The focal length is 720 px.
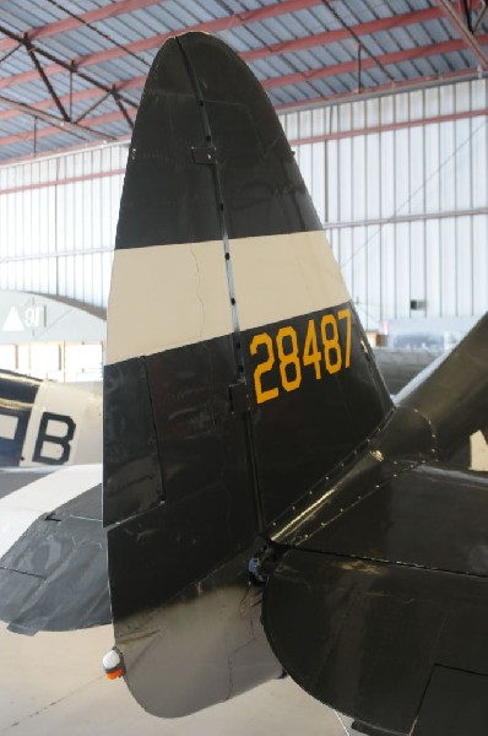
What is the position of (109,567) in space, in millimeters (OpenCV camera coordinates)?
(-324, 482, 1732)

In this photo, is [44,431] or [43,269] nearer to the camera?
[44,431]

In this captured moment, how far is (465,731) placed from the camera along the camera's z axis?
149 cm

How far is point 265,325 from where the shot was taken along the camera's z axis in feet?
7.13

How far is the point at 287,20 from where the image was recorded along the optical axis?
41.2 ft

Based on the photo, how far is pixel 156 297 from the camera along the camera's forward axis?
5.99 feet

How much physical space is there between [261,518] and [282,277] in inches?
29.7

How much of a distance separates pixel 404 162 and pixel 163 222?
49.2ft

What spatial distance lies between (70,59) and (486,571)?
1482 centimetres

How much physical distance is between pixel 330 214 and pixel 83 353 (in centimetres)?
744

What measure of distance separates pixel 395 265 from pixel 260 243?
1422cm

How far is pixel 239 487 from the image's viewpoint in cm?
206

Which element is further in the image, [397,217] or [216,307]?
[397,217]

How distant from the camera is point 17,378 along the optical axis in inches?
211

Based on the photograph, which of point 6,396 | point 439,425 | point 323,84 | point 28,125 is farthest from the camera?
point 28,125

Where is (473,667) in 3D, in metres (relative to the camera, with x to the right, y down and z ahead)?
(0.52, 0.67, 1.61)

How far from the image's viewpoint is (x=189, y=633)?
1890 millimetres

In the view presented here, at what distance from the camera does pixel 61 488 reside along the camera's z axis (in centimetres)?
331

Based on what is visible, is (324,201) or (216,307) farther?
(324,201)

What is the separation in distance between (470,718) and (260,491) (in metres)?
0.84

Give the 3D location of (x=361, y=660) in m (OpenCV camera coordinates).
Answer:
(0.28, 0.70, 1.71)

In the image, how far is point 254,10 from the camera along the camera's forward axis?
1213 centimetres

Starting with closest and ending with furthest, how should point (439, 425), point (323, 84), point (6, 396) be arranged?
1. point (439, 425)
2. point (6, 396)
3. point (323, 84)
